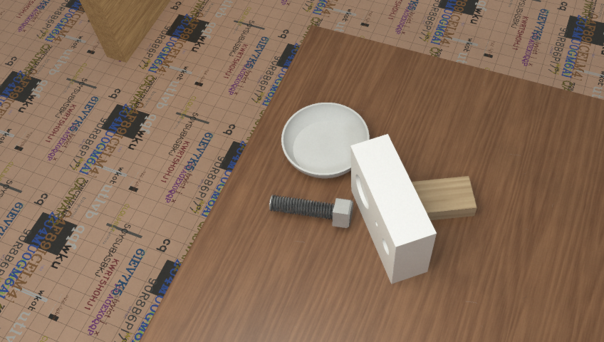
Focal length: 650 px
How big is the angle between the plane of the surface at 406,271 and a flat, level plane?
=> About 90 degrees
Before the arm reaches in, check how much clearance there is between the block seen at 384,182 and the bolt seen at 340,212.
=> About 6 mm
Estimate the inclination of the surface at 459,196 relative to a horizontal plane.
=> About 0 degrees
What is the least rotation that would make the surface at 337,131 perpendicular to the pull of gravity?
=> About 0 degrees
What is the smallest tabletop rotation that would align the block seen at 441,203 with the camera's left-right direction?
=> About 4 degrees
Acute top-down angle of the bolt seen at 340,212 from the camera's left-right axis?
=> About 11 degrees
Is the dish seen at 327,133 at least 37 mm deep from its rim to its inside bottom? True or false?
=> False
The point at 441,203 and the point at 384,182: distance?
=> About 101 mm
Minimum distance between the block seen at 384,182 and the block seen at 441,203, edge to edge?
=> About 7 mm
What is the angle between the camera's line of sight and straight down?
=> About 32 degrees
